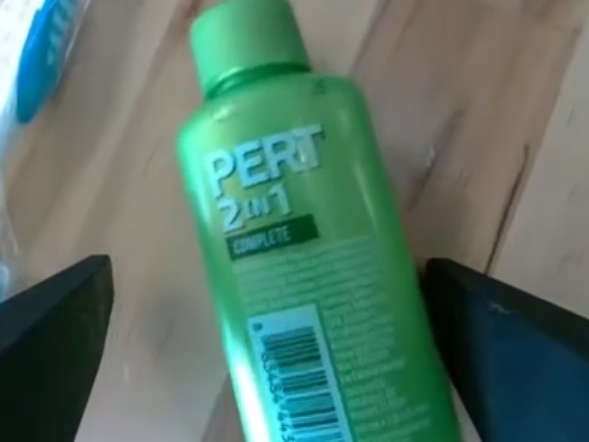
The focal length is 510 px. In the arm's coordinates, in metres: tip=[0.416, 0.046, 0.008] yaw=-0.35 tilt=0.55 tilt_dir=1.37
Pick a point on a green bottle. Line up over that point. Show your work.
Green bottle: at (307, 277)
Spot straight below the gripper: (270, 290)
Error right in the image ≈ 0.007 m
Error up in the image ≈ 0.001 m
Image right, in the arm's axes = (cos(yaw), sin(yaw)) = (cos(-0.35), sin(-0.35)) = (0.939, -0.343)
Image up, in the arm's axes = (-sin(yaw), cos(yaw)) = (0.343, 0.939)
Move = error right × image right + error up × image up = 0.007 × (0.939, -0.343) + 0.001 × (0.343, 0.939) = (0.007, -0.001) m
New position = tip + move = (0.416, 0.046) + (0.007, -0.001) = (0.423, 0.045) m
Length of the move = √(0.007² + (-0.001)²) = 0.007 m
Lined up before the move (within 0.02 m)? 0.007 < 0.02, so yes
